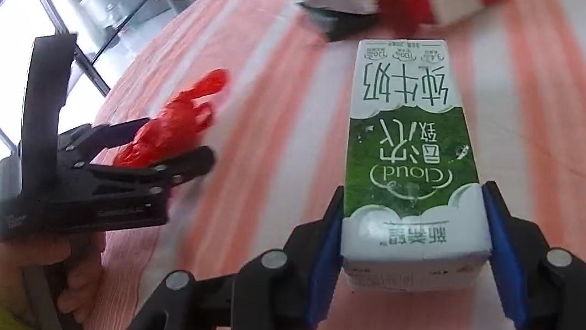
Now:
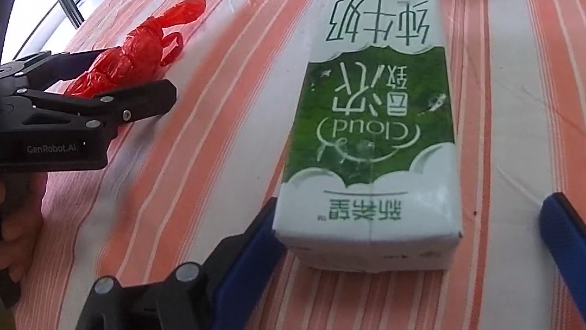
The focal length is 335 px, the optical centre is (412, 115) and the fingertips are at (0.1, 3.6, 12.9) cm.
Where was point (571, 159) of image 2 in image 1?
[547, 182]
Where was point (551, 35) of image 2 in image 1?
[529, 72]
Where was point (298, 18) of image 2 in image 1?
[311, 81]
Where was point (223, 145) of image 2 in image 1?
[263, 196]
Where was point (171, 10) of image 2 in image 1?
[199, 82]
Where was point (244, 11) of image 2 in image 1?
[263, 77]
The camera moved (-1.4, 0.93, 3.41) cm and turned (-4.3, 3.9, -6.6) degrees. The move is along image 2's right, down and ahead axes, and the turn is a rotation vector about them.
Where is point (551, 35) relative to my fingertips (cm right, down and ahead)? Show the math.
In image 1: (529, 72)
Lens distortion: too large to triangulate
Estimated depth ≈ 17.3 cm
Right of the camera ≈ 7.8 cm
Down from the camera ≈ -4.5 cm
From the fingertips = (right, down, depth) - fingertips = (7.8, -4.5, 17.3) - (0.1, 3.6, 12.9) = (7.7, -8.1, 4.4) cm
Would closing now pinch that exact spot? no
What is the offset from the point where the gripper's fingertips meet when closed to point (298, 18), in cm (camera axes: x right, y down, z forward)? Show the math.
In image 1: (311, 81)
Lens distortion: too large to triangulate
Estimated depth ≈ 19.0 cm
Right of the camera ≈ -6.9 cm
Down from the camera ≈ -5.9 cm
From the fingertips = (right, down, depth) - fingertips = (-6.9, -5.9, 19.0) - (0.1, 3.6, 12.9) = (-7.0, -9.5, 6.1) cm
Would closing now pinch that exact spot? no
